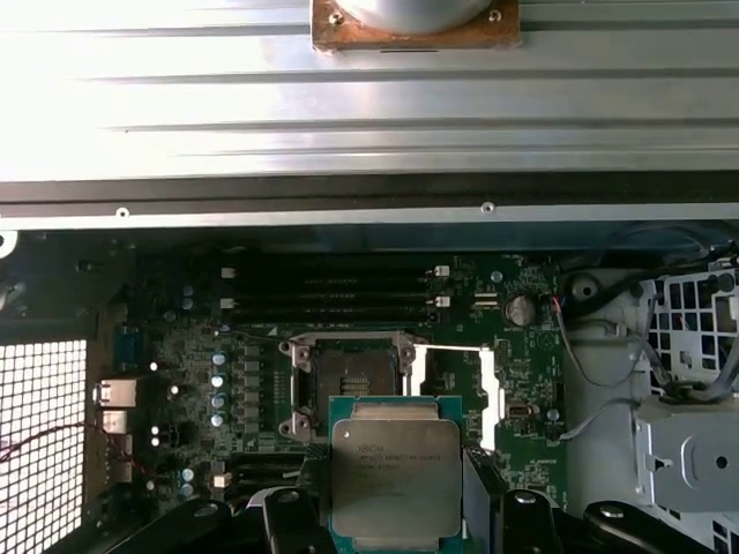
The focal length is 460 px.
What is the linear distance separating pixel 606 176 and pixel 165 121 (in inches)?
12.28

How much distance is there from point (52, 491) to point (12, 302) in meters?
0.12

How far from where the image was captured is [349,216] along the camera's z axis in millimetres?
170

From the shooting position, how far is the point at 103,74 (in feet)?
1.14

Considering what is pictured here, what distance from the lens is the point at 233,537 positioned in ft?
0.34

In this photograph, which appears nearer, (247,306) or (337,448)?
(337,448)

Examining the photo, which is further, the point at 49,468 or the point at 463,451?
the point at 49,468

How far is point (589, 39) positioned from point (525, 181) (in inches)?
10.11

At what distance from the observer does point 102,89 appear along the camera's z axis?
34.8 cm

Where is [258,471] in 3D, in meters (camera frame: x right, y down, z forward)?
(-0.075, 0.126, 0.304)

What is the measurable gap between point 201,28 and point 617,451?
1.448 ft

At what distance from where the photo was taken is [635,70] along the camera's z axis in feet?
1.13

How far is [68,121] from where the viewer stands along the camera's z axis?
0.35m

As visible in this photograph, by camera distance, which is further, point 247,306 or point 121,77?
point 121,77

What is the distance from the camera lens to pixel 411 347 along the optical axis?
1.004 feet

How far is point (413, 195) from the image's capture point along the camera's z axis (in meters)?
0.17

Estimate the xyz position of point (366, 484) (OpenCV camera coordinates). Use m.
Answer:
(-0.001, 0.066, 0.150)

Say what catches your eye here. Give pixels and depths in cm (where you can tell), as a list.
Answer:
- motherboard (520, 381): 31.1 cm
- cpu cover (486, 392)
